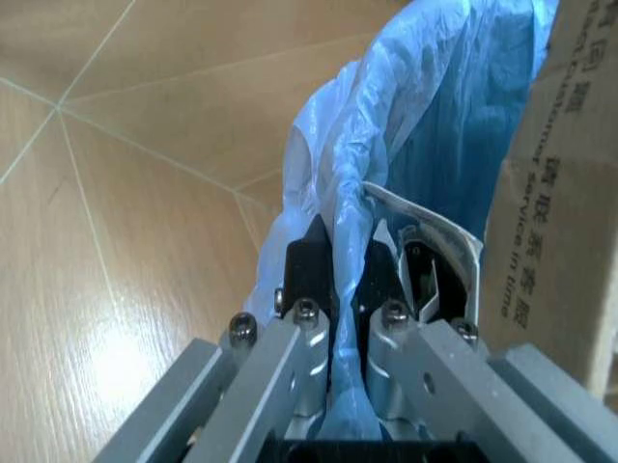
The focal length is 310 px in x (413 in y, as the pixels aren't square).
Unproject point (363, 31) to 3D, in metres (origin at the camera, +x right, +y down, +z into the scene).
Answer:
(0.099, -0.258, 0.530)

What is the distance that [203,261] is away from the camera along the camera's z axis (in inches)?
12.59

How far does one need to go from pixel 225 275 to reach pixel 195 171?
0.324 ft

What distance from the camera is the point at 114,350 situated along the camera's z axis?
27.2cm

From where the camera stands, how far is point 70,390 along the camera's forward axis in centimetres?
25.4

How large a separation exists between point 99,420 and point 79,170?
0.602 ft

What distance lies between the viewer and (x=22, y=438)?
236 mm

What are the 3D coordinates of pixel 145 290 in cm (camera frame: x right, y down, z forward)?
(-15.2, 4.1, 29.4)

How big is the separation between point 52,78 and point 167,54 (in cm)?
12.3

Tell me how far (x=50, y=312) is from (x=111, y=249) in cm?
6.0

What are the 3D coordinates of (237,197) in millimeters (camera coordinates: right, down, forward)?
(-78, -30, 355)

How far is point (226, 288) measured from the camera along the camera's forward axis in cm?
31.8

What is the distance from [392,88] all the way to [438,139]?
2.26 inches

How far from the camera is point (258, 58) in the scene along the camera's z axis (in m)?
0.437

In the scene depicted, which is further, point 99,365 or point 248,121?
point 248,121

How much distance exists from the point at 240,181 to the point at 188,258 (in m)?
0.091

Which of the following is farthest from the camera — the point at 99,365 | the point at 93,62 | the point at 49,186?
the point at 93,62

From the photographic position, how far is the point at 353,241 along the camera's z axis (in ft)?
0.336

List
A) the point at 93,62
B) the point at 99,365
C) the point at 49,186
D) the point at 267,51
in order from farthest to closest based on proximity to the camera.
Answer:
the point at 267,51 > the point at 93,62 > the point at 49,186 > the point at 99,365

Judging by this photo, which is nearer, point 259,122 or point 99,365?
point 99,365

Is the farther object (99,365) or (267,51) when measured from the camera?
(267,51)

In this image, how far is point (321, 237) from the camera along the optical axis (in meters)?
0.111

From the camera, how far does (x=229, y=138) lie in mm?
378
